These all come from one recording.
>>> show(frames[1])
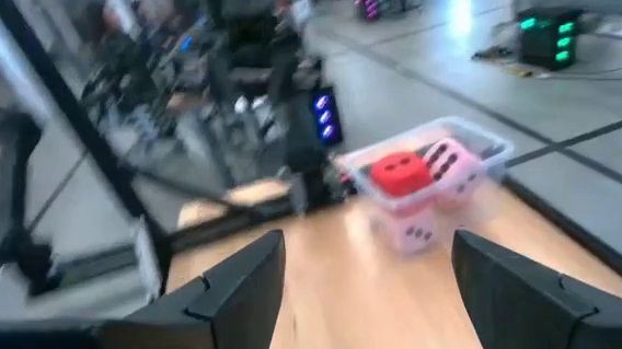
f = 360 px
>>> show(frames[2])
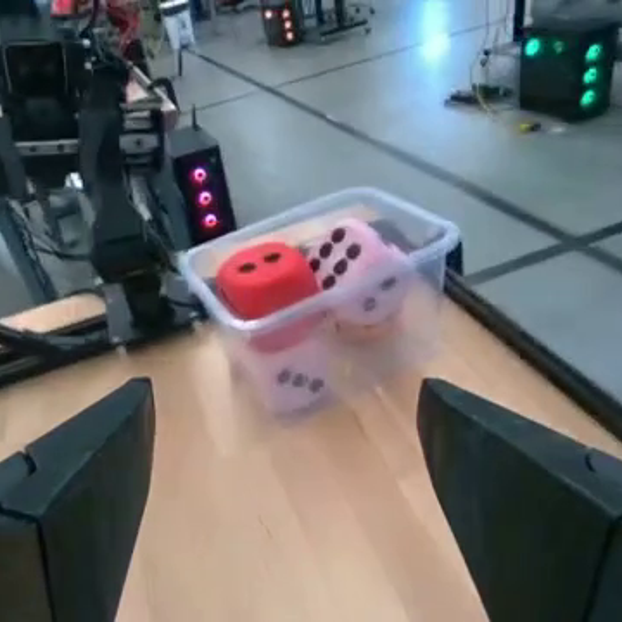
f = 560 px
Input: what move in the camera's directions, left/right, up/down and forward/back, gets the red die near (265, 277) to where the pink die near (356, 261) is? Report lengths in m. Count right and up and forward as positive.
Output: (0.088, 0.015, 0.012)
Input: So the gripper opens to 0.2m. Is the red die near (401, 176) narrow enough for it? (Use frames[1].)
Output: yes
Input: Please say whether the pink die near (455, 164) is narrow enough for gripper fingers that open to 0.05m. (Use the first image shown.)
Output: no
